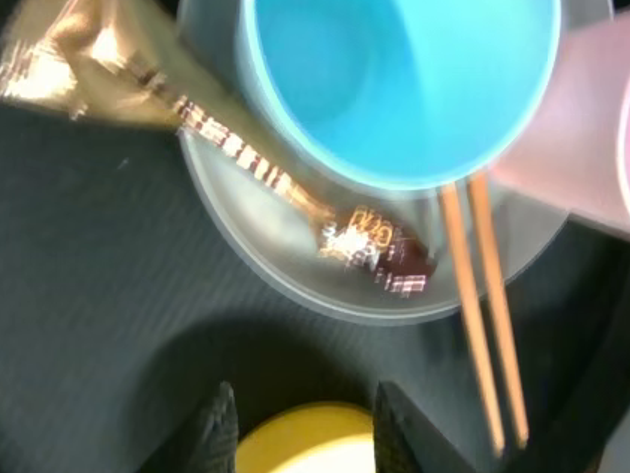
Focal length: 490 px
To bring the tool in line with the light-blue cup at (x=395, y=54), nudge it right.
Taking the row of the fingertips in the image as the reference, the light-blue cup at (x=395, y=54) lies above it.
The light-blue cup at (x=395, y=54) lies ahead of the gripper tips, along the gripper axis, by 5 in.
